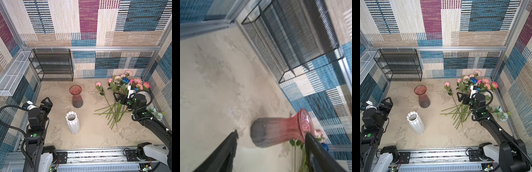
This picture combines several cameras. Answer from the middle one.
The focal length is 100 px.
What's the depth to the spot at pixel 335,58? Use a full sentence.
From the viewpoint of this photo, the spot at pixel 335,58 is 0.483 metres away.
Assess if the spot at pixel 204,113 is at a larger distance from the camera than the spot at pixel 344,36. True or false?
False.
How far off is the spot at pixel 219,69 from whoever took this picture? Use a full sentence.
The distance from the camera to the spot at pixel 219,69 is 0.374 metres.
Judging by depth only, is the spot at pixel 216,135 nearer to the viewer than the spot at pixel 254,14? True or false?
True.
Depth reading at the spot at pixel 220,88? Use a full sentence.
Looking through the camera, the spot at pixel 220,88 is about 0.352 metres away.
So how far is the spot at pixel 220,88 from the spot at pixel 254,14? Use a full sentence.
The spot at pixel 254,14 lies at a distance from the spot at pixel 220,88 of about 0.394 metres.
